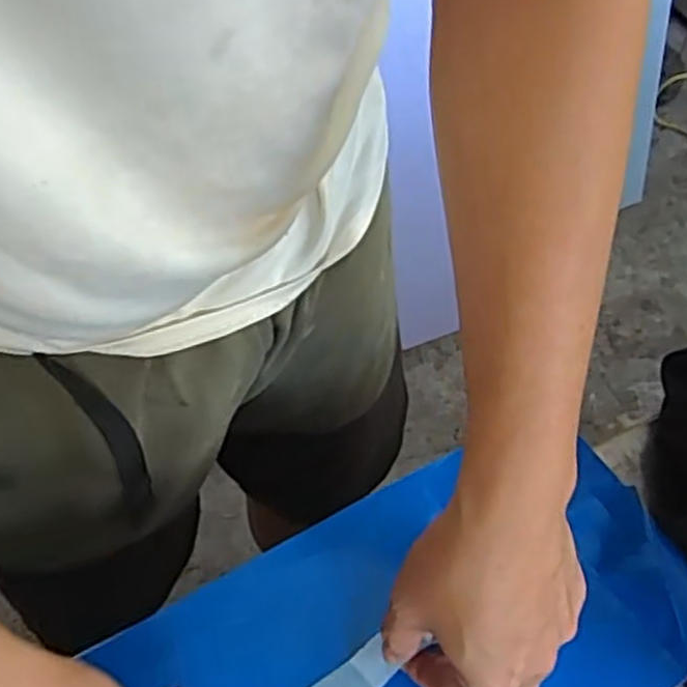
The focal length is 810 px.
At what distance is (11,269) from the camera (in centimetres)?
32.8

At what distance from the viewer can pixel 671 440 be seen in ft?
1.621

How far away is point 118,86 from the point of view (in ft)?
0.919

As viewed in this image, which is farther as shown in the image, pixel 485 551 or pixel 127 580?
pixel 127 580

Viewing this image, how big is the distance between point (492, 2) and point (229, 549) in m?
1.111

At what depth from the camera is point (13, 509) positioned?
55.8 cm

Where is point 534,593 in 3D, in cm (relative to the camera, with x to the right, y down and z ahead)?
(8.6, 11.3, 34.6)

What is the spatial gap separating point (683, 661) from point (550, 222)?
265 millimetres

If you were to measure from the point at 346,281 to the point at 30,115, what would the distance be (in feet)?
0.975

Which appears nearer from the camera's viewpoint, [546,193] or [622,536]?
[546,193]

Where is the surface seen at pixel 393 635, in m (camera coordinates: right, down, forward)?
(0.025, 0.145, 0.385)

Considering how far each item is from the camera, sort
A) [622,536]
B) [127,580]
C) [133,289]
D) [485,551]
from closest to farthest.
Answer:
1. [485,551]
2. [133,289]
3. [622,536]
4. [127,580]

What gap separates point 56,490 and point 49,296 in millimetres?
233

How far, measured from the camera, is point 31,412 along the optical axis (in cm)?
49.7

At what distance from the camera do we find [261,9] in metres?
0.283

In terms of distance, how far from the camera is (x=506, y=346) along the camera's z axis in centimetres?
32.7

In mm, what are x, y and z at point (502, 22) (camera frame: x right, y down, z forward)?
(60, -118, 308)

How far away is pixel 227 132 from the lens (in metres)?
0.322

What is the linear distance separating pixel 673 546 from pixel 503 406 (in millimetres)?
193

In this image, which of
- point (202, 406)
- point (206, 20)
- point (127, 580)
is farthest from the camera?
point (127, 580)

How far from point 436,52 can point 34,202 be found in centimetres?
16.9

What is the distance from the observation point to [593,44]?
0.969ft

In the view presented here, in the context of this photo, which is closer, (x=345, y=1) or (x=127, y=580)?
(x=345, y=1)
